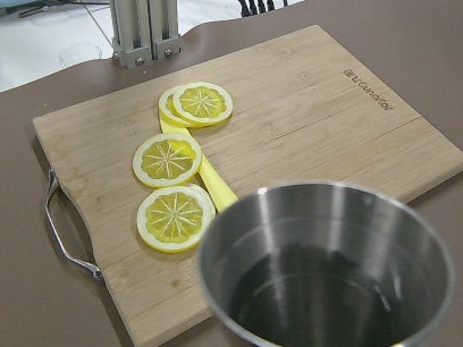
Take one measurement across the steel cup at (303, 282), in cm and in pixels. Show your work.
Physical span ~ 8.9 cm
Opposite edges: (201, 282), (453, 282)
Apparent span = 453 - 201 = 252 px
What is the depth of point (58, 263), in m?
0.401
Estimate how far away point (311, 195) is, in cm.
22.5
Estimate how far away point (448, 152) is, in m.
0.492
